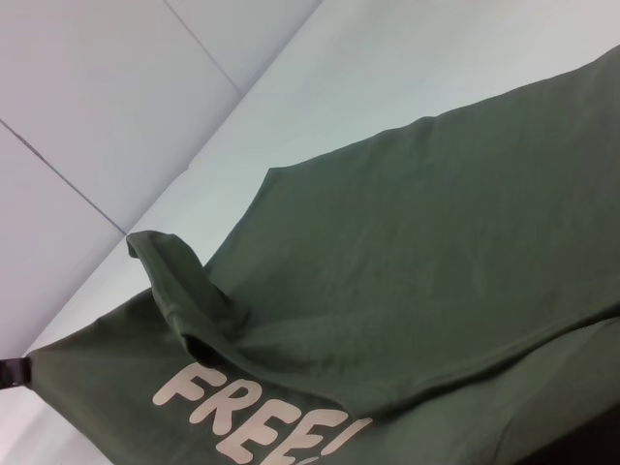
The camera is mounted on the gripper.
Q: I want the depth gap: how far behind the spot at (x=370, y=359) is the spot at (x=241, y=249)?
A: 0.249 metres
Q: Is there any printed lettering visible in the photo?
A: Yes, there is printed lettering visible in the photo.
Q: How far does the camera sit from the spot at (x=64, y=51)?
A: 0.981 metres
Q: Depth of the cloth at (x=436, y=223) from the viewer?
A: 0.449 metres
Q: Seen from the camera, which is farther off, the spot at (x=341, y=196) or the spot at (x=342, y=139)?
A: the spot at (x=342, y=139)
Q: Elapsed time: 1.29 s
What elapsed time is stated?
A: The stated elapsed time is 1.29 s.
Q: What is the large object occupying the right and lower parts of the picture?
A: A dark green piece of fabric
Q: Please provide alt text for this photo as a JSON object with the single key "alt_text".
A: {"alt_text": "A dark green piece of fabric with pale printed lettering, partly folded over on a white surface."}
